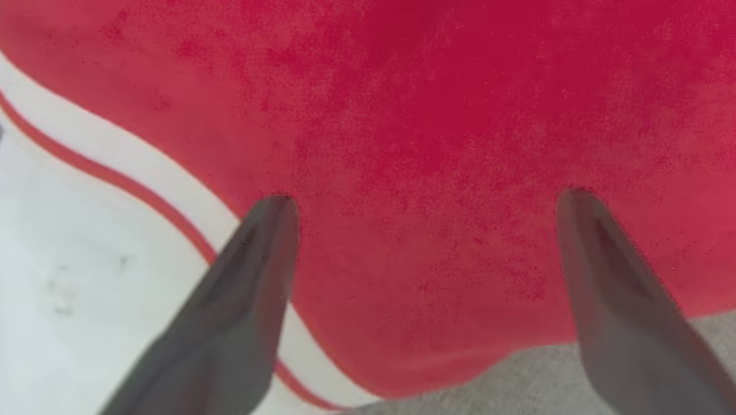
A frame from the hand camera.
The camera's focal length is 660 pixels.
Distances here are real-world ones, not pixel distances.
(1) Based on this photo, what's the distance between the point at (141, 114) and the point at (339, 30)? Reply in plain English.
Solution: Approximately 5.3 cm.
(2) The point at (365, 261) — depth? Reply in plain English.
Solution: 16.3 cm.
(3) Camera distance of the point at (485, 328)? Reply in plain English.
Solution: Close to 16.1 cm.
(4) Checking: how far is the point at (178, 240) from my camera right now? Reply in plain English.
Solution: Depth: 17.2 cm.
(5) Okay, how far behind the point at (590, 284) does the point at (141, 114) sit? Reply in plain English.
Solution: Depth difference is 8.0 cm.
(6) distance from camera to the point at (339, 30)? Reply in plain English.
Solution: Roughly 15.1 cm from the viewpoint.
